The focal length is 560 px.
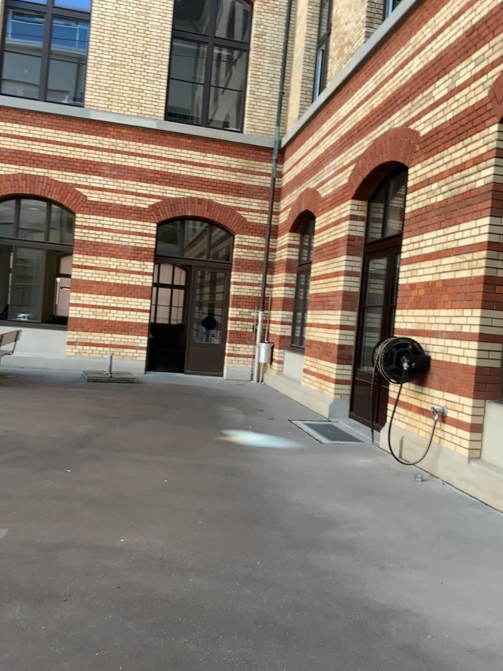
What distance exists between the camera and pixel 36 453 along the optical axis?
16.2 feet

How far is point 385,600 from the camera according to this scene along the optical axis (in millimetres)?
2768

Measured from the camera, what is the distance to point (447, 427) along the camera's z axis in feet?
16.3

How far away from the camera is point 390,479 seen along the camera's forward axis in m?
4.76

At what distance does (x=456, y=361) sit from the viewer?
196 inches

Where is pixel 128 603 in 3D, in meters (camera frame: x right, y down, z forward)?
(-0.58, 1.25, 2.60)

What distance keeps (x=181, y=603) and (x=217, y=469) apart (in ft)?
7.31

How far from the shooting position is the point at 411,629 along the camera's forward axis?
252 centimetres

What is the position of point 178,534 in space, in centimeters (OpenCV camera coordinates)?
(-46, 123, 343)

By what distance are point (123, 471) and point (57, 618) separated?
7.18ft

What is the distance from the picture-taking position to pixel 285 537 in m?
3.48

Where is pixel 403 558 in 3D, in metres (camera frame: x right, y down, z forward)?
(0.88, 1.31, 3.27)

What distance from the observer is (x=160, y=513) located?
12.3 feet

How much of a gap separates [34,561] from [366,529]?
6.69 feet

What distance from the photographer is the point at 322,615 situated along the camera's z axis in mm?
2584
